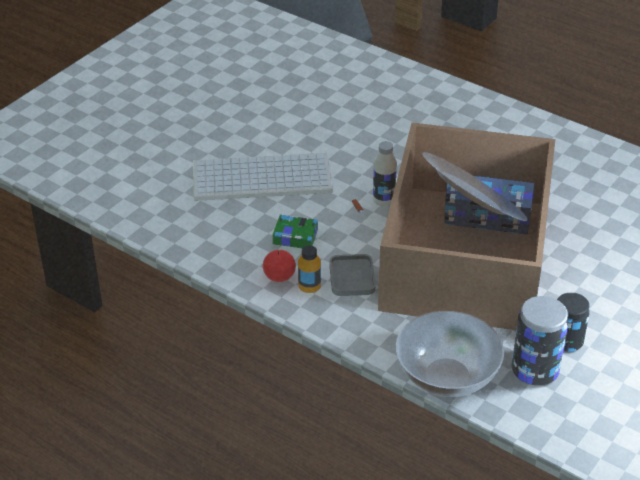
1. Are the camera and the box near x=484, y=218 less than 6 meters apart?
Yes.
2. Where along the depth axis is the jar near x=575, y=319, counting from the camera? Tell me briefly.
About 2.37 meters.
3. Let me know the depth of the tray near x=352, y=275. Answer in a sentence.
The depth is 2.58 meters.
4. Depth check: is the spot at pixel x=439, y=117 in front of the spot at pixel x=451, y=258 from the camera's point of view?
No.
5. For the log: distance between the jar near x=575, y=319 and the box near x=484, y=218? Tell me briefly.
Roughly 0.37 meters in a straight line.
